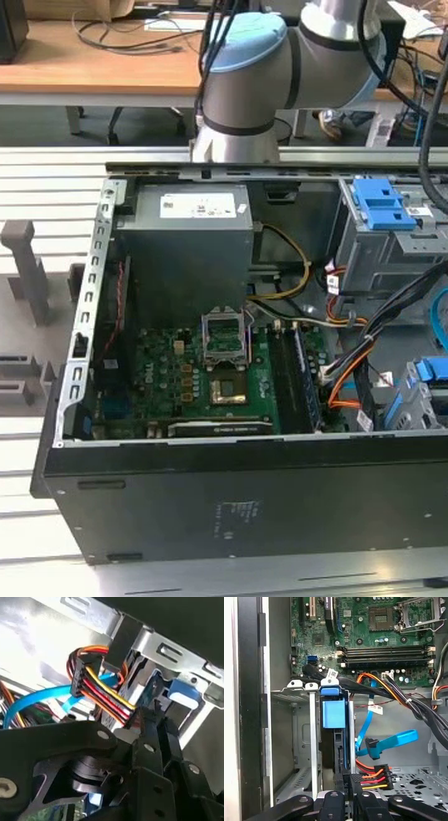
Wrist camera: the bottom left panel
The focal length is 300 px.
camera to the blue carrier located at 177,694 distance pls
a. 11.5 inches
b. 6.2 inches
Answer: b.
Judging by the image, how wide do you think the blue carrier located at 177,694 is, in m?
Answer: 0.012 meters.
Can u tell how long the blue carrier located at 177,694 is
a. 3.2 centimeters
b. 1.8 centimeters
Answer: b.
